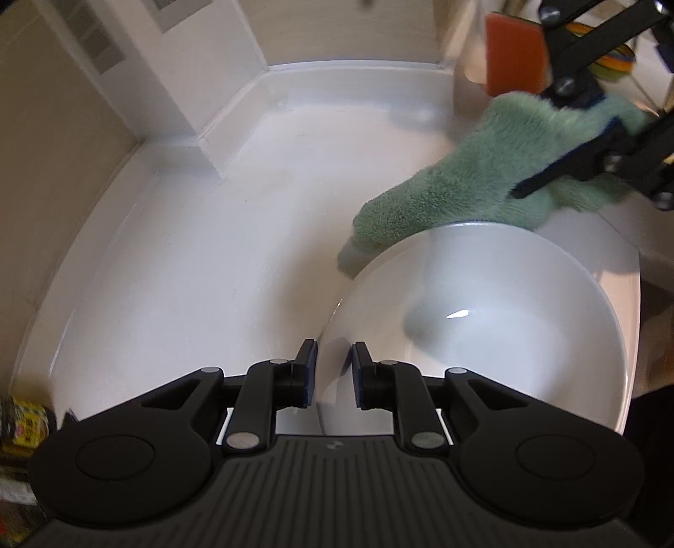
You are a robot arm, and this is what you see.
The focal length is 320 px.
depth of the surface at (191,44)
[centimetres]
approximately 23.6 cm
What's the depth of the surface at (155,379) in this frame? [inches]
approximately 9.3 in
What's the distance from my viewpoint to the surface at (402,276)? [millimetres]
approximately 179 mm
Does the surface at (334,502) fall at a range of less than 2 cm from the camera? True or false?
false
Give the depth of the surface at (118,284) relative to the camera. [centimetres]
approximately 30.0 cm
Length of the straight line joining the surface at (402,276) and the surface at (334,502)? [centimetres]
approximately 14.6 cm
